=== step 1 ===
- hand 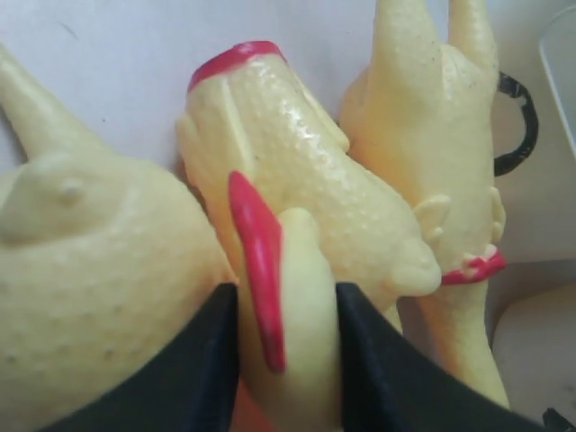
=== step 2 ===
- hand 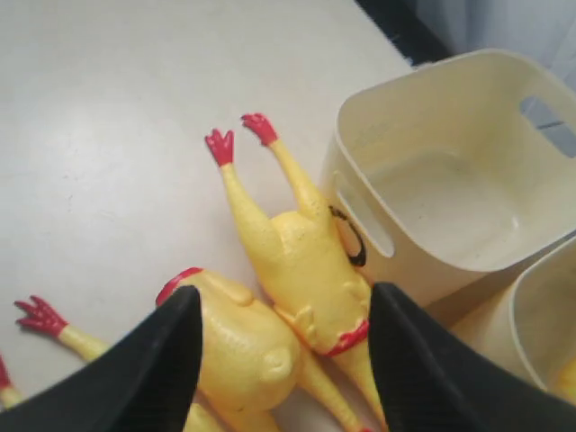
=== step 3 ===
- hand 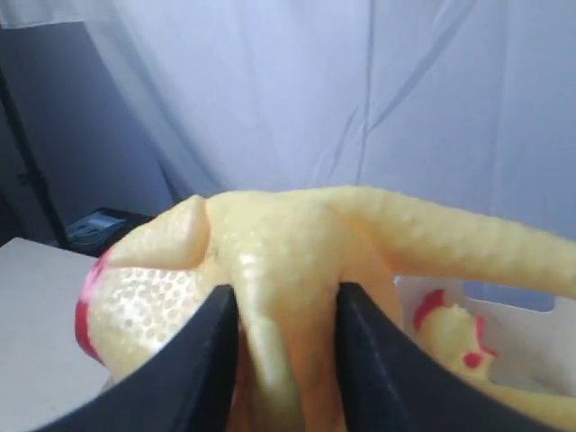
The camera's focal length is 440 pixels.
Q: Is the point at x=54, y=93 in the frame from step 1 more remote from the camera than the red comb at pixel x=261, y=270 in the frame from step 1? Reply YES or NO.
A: YES
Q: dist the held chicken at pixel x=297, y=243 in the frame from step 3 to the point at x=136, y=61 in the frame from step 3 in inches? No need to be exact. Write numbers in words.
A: twenty-nine inches
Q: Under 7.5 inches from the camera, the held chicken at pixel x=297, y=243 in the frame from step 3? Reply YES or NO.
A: YES
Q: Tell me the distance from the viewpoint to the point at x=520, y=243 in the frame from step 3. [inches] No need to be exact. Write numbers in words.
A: five inches
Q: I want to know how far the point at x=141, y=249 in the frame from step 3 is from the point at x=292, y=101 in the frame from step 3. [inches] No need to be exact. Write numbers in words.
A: nineteen inches
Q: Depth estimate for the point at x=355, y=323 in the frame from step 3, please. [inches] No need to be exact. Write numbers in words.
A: four inches
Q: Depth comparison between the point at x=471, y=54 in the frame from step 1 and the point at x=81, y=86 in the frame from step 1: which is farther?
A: the point at x=471, y=54 in the frame from step 1
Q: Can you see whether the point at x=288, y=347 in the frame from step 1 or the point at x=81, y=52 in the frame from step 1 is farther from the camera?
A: the point at x=81, y=52 in the frame from step 1
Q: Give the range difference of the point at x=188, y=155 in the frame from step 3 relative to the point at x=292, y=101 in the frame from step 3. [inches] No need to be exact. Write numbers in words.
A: twelve inches
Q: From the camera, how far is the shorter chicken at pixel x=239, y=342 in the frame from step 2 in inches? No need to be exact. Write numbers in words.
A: twelve inches
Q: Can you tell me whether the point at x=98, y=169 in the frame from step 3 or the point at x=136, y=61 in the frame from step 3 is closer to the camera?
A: the point at x=136, y=61 in the frame from step 3
